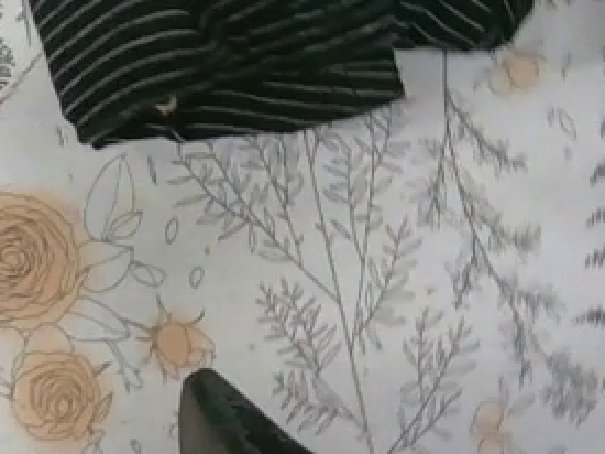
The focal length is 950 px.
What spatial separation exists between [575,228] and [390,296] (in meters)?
0.062

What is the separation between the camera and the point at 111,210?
0.276m

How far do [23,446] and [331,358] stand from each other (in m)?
0.096

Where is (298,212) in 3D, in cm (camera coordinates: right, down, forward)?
(-0.3, -0.4, 29.4)

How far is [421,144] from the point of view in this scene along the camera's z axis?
0.306 meters

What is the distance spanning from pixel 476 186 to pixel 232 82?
3.46 inches

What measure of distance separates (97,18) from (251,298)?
0.098 meters

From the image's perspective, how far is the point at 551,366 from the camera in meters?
0.320

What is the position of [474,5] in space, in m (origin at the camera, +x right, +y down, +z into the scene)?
(0.046, -0.062, 0.293)

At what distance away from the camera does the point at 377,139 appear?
0.989 feet

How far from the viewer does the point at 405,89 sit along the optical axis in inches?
11.97

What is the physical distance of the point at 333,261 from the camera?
0.297m

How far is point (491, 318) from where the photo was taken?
31.3cm

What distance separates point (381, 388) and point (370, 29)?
10.6 centimetres

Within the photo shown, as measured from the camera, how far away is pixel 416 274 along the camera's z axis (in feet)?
1.003

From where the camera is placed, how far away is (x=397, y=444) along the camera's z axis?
304 millimetres

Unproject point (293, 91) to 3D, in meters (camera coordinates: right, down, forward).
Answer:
(-0.004, -0.038, 0.276)
